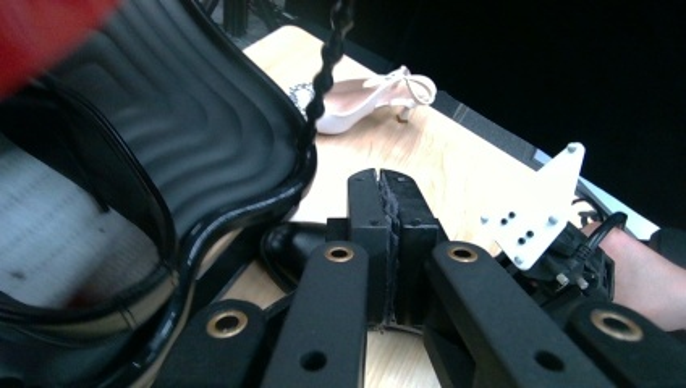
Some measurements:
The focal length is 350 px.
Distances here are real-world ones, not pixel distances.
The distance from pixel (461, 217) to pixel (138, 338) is 0.390 meters.
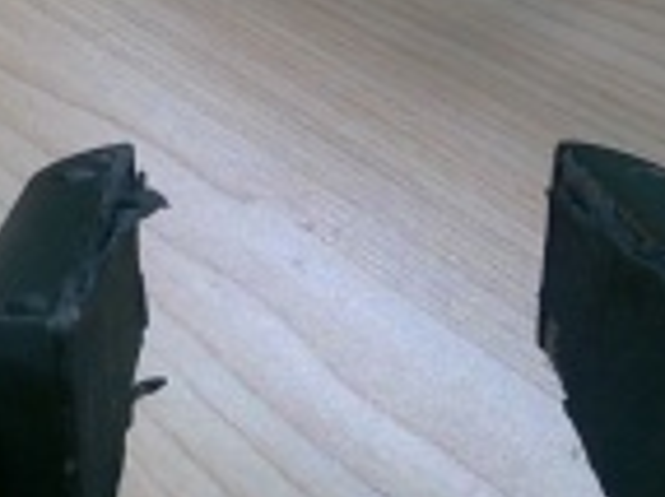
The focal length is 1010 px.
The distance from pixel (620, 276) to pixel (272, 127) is 0.133 meters.
